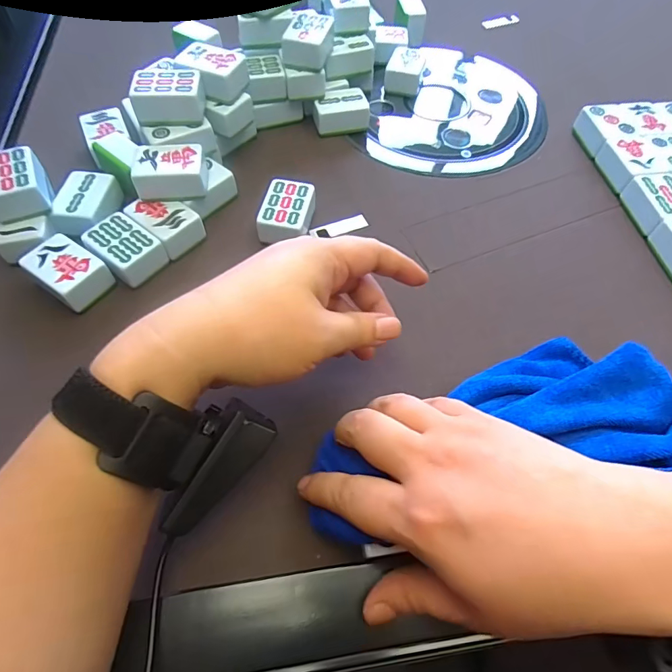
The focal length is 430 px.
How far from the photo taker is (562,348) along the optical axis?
11.80 inches

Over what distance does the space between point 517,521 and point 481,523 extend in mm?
14

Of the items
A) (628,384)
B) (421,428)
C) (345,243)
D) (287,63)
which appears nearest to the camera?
(421,428)

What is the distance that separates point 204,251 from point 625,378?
321 millimetres

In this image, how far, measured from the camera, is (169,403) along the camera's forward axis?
7.37 inches

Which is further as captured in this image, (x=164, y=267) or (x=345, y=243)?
(x=164, y=267)

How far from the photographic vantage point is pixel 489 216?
15.21 inches

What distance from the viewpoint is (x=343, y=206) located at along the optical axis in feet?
1.286

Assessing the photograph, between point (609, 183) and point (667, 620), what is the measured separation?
38.0cm

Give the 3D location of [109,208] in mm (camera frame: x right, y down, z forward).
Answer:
(-188, -106, 360)

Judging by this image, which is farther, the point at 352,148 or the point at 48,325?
the point at 352,148

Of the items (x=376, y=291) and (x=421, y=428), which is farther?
(x=376, y=291)

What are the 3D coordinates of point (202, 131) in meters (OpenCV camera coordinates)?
(-0.112, -0.171, 0.363)

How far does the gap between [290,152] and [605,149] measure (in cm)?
30.0

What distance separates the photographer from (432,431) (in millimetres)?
208

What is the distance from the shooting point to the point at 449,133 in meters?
0.445

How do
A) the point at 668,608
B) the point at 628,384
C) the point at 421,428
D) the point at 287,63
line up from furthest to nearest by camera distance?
1. the point at 287,63
2. the point at 628,384
3. the point at 421,428
4. the point at 668,608

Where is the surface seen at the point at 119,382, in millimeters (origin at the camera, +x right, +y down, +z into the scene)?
(-89, 19, 178)

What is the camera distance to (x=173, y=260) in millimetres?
349

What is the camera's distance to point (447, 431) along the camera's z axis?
20.6 centimetres

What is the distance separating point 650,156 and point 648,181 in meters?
0.036

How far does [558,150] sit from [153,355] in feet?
1.446

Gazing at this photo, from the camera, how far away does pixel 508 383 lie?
271mm
